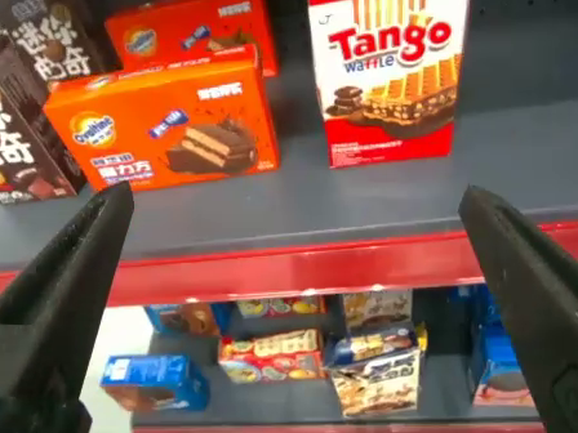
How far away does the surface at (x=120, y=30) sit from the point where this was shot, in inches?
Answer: Maybe 18 in.
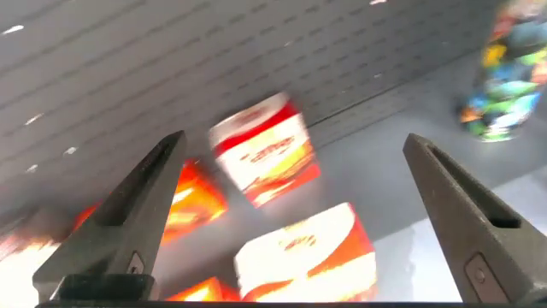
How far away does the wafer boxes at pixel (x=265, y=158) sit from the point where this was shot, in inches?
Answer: Maybe 14 in.
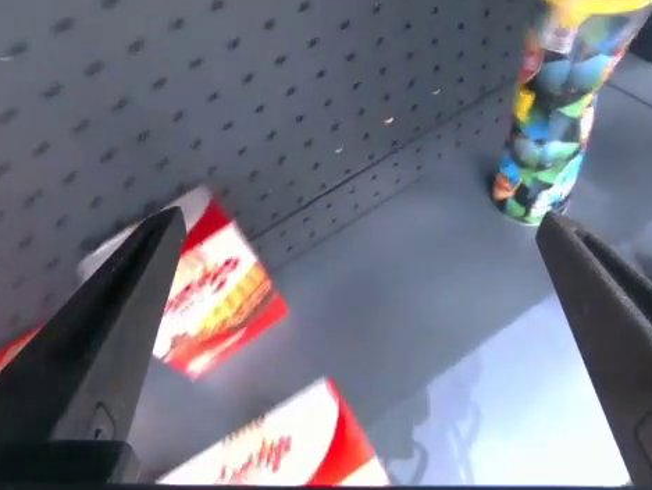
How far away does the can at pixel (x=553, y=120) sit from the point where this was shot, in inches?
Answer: Maybe 12 in.
